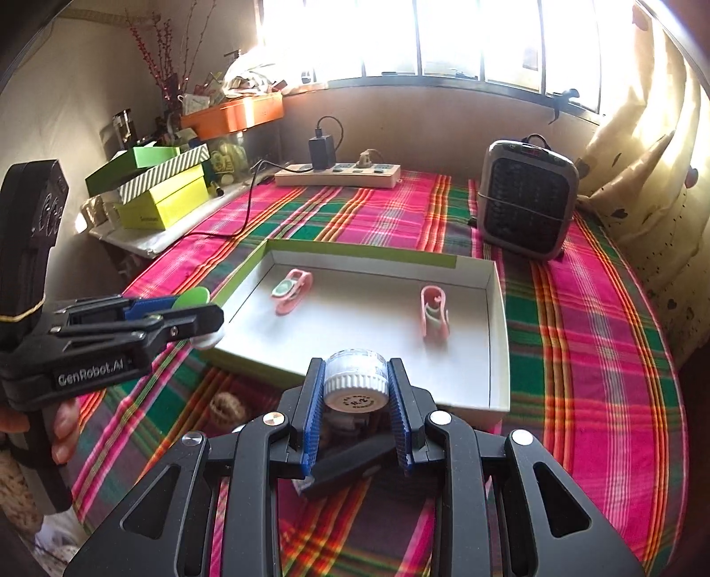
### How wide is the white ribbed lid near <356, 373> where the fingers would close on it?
2.5 cm.

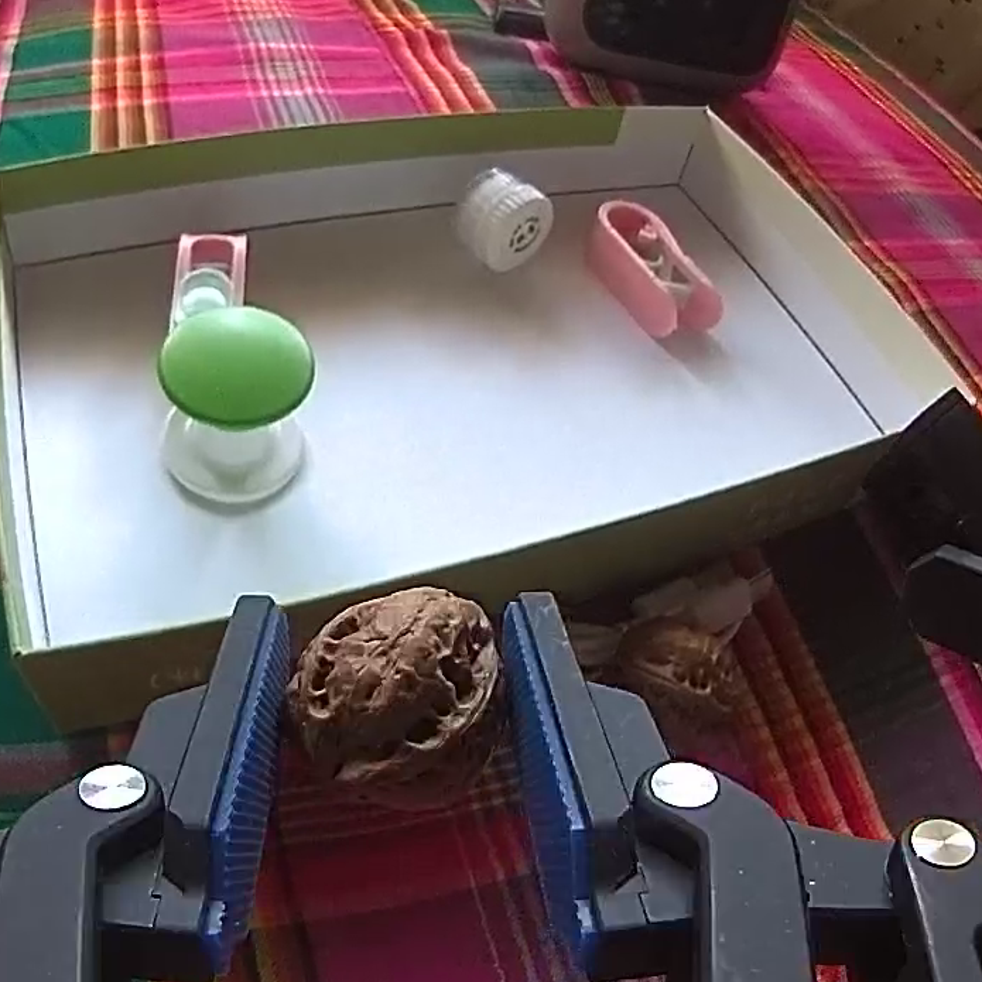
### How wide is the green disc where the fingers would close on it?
3.2 cm.

